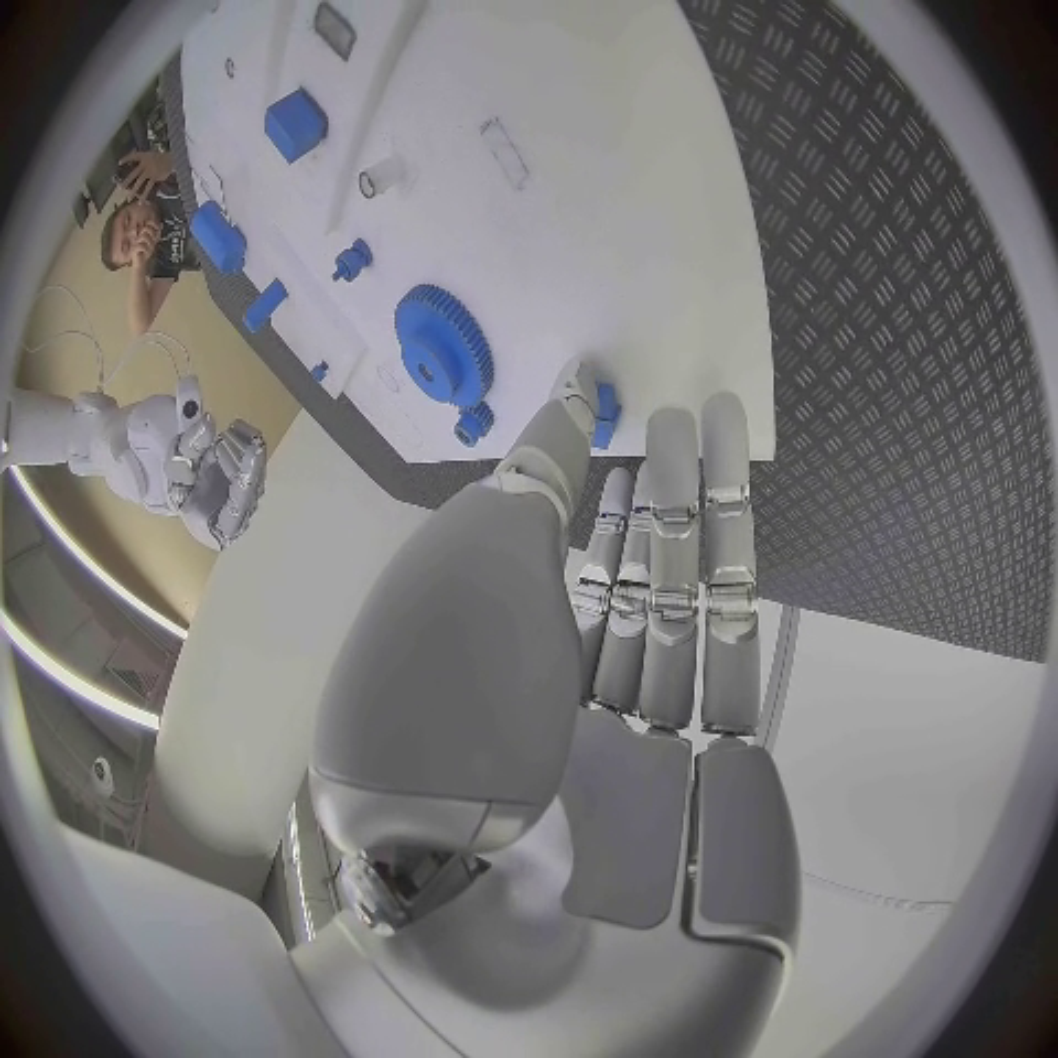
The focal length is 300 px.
Along the camera's viewing axis, the blue gear is 126 mm out.
The span of the blue gear from edge to edge is 57 mm.
